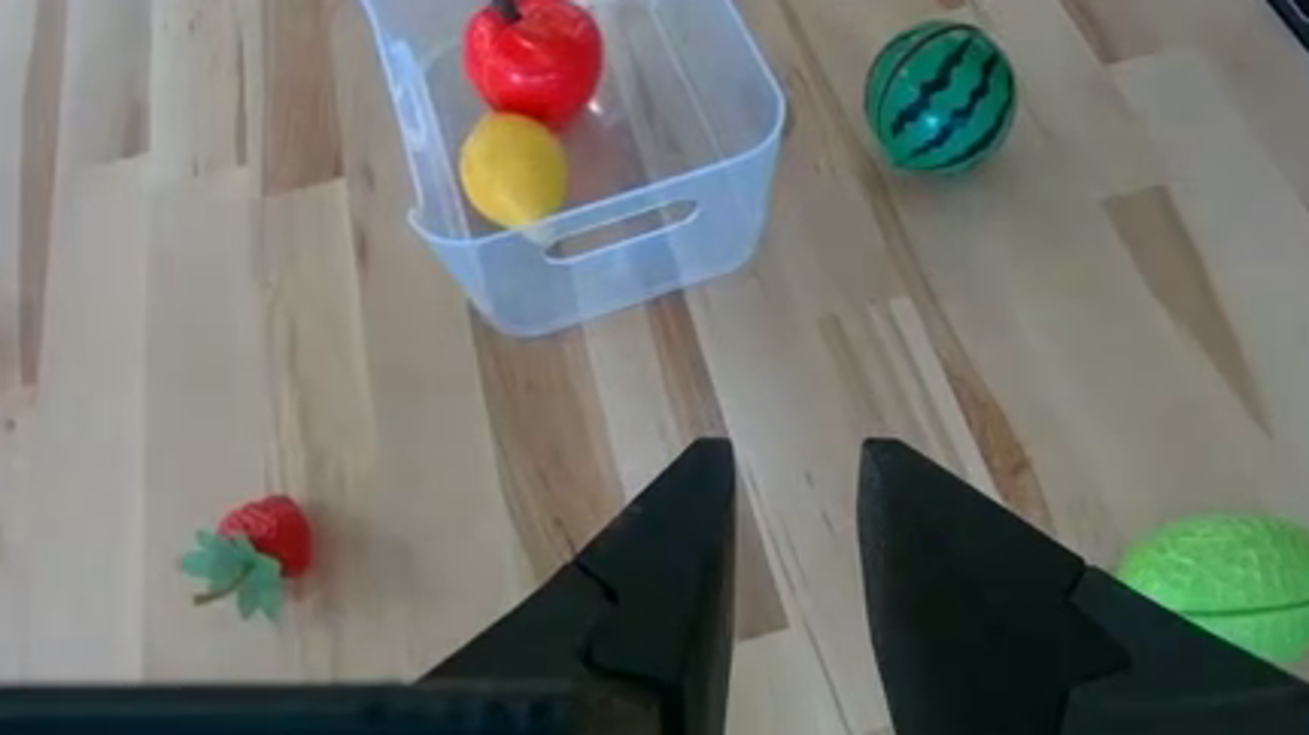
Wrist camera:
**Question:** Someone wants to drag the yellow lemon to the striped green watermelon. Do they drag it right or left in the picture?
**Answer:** Right

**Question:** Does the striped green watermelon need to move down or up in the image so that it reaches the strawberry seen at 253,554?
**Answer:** Down

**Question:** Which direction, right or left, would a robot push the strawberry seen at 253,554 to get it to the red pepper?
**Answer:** Right

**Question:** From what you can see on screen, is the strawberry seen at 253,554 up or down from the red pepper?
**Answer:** Down

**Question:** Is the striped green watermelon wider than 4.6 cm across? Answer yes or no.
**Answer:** Yes

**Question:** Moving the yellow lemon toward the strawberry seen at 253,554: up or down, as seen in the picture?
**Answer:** Down

